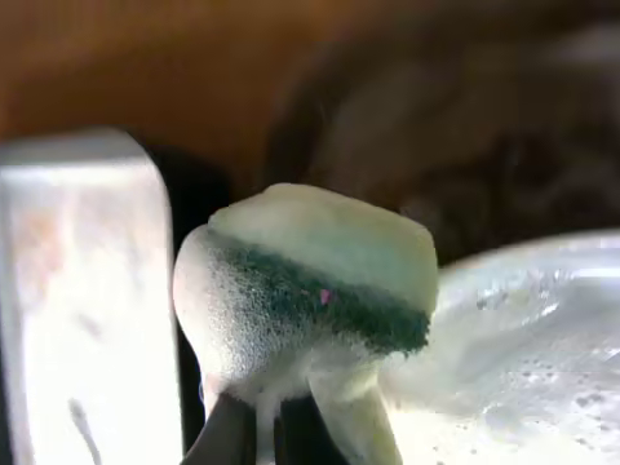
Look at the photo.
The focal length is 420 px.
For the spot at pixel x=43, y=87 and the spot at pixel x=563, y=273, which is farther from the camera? The spot at pixel x=43, y=87
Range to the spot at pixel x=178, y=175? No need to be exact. Roughly 5in
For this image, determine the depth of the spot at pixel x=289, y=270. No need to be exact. Roughly 3in
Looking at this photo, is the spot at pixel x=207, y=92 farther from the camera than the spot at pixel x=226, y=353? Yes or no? Yes
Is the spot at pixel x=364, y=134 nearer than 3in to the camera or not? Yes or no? No
